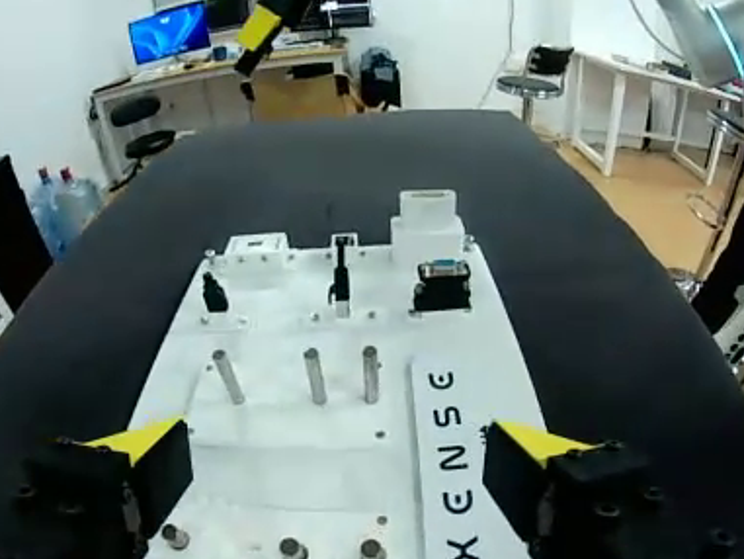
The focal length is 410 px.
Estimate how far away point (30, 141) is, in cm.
176.2
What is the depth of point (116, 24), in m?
2.309
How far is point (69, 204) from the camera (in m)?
1.647
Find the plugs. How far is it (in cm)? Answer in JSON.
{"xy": [440, 288], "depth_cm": 26.7}
